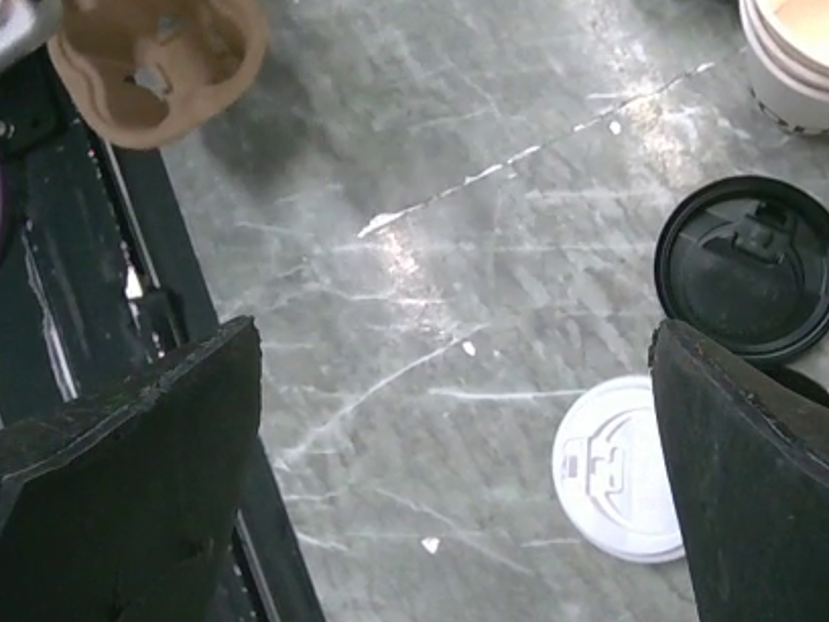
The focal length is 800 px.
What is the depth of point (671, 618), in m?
0.396
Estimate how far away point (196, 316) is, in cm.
47.6
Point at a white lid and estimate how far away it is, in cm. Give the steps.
Position in the image: (616, 466)
Edges: (593, 388), (627, 559)
Size in pixels = √((627 − 593)² + (559 − 388)²) = 174 px
Real size ≈ 8.2 cm
Depth = focal length × real size ÷ size in pixels = 800 × 8.2 ÷ 174 = 37.7 cm
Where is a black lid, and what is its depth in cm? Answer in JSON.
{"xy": [754, 269], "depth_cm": 39.9}
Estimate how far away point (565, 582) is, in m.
0.410
